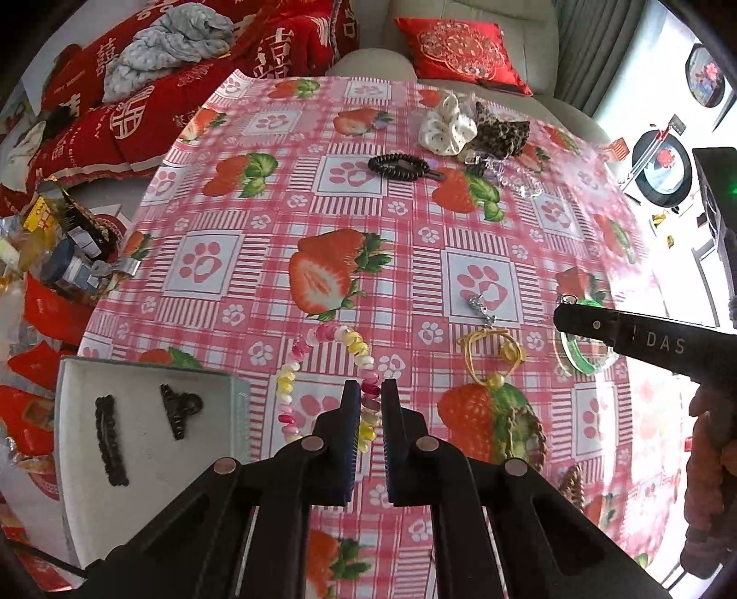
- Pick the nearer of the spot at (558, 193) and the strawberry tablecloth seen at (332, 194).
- the strawberry tablecloth seen at (332, 194)
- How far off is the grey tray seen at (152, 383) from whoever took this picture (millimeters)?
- 171 millimeters
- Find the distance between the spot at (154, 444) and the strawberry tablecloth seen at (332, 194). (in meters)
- 0.277 meters
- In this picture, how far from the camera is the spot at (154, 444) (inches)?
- 6.2 inches
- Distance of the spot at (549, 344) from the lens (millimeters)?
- 219 millimeters
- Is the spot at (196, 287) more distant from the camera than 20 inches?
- nope
